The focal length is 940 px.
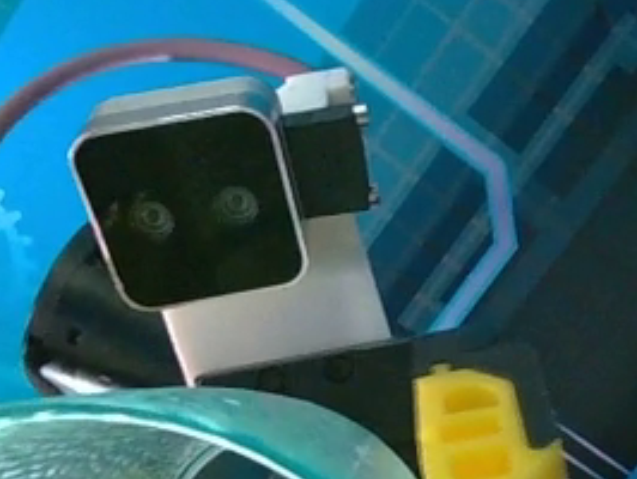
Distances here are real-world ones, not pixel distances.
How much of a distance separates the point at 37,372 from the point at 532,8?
0.53m

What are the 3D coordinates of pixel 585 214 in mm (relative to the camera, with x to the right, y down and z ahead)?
(214, -22, 743)

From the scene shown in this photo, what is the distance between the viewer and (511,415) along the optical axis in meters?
0.17

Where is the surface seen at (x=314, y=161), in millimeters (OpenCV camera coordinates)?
(0, -16, 207)

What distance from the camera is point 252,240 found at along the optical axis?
0.21 m

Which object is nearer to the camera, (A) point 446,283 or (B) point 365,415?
(B) point 365,415

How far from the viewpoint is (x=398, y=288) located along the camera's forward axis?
0.76 metres

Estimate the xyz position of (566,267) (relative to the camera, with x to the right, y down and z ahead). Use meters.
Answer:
(0.202, 0.021, 0.751)

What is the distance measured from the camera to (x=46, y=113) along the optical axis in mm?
744

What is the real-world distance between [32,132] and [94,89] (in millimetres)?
56

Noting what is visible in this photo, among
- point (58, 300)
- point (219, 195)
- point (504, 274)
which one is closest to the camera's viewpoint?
point (219, 195)

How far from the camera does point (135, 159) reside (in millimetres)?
206

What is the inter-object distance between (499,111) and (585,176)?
0.09 meters

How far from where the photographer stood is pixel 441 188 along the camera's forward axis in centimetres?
74.5

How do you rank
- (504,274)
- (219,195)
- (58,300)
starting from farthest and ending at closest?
(504,274) > (58,300) > (219,195)

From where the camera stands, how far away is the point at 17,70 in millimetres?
743

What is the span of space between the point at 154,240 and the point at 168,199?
0.033 ft

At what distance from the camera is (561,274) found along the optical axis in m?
0.75

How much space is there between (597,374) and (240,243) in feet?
2.03

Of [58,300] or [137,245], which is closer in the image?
[137,245]

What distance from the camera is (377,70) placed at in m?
0.73

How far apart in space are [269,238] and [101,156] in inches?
1.48
